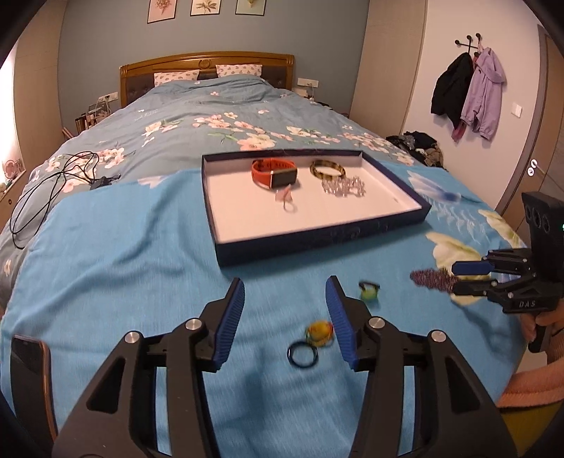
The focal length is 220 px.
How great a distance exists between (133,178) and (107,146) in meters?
0.508

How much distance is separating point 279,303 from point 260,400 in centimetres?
8.0

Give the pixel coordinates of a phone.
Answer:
(30, 380)

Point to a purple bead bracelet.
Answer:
(433, 278)

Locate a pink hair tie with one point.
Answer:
(287, 198)

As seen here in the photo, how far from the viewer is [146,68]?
1.333 meters

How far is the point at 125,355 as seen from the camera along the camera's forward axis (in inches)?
1.99

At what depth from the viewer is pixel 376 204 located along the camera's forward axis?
30.0cm

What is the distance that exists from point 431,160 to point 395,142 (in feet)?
1.184

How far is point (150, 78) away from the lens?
1401mm

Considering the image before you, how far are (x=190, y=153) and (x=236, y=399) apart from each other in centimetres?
50.3

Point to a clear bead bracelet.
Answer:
(343, 185)

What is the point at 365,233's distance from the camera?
0.236 metres

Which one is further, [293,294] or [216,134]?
[216,134]

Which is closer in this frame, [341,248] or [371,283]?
[371,283]

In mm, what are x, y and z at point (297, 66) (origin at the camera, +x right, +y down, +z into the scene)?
(139, -1739, 1884)

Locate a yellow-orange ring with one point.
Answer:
(319, 331)

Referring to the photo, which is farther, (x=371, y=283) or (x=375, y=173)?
(x=375, y=173)

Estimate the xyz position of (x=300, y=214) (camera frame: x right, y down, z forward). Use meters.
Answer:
(0.019, -0.015, 0.258)

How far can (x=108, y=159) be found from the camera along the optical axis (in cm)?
55.6

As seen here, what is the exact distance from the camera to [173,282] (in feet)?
0.545

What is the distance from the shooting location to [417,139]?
1.426m

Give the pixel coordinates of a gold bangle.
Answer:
(326, 168)
